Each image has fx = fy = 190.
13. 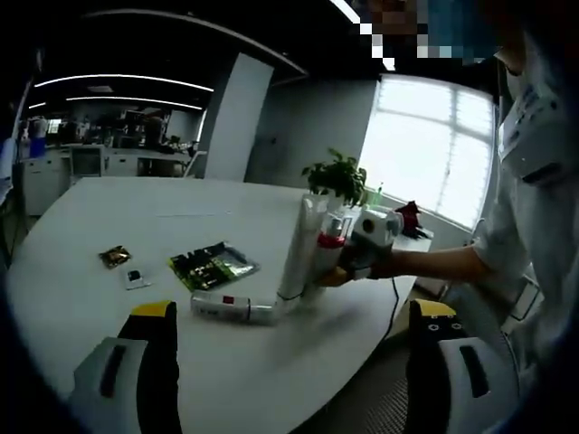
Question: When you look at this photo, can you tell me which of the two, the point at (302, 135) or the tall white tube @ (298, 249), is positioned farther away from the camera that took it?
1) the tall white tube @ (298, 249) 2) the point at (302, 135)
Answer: 2

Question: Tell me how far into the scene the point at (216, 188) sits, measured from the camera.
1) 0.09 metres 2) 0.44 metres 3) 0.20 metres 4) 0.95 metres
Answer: 4

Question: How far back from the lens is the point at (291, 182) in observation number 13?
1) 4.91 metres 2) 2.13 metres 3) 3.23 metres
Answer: 3

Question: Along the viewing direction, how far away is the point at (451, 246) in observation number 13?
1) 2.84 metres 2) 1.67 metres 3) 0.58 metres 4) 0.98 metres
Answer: 2

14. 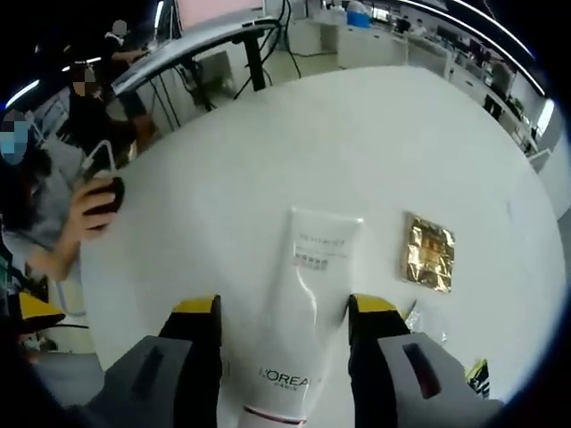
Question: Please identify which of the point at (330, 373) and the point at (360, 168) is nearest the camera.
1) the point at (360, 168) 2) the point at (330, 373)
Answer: 2

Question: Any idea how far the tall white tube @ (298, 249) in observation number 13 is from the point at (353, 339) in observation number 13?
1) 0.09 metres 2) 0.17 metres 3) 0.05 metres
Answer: 2

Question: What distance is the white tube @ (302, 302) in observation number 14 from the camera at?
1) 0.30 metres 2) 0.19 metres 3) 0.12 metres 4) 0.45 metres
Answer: 3

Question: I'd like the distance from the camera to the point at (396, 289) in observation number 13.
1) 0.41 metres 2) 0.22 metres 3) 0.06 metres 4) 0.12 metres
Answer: 1

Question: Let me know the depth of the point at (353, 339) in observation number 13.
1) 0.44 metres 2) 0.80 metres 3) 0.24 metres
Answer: 3

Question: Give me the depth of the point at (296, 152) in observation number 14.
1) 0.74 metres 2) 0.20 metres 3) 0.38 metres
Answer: 2

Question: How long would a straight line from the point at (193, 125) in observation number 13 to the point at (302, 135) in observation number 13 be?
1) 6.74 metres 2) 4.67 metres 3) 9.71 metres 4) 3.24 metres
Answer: 2

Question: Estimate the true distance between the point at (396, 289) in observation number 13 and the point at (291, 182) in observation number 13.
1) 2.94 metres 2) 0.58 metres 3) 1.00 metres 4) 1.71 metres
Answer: 1

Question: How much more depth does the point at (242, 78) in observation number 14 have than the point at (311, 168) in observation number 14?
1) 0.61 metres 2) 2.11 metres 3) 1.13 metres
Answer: 3

